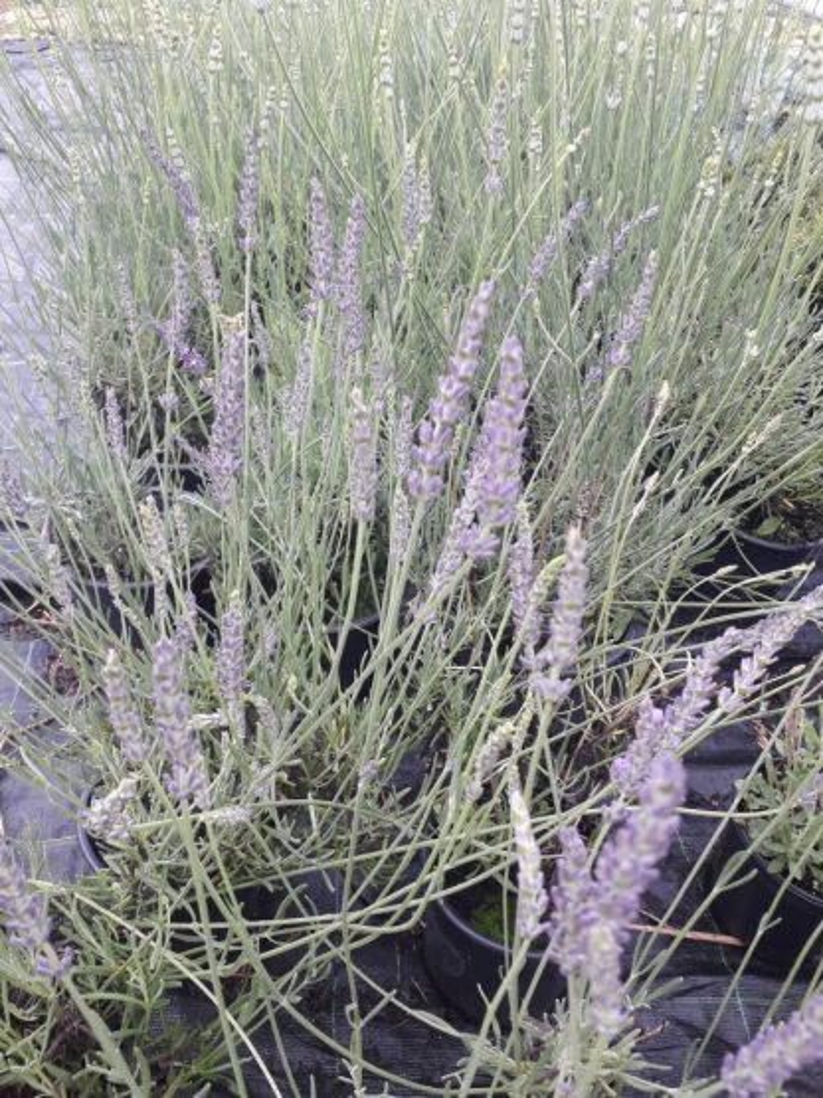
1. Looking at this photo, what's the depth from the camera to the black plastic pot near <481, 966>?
Estimated at 1.27 meters.
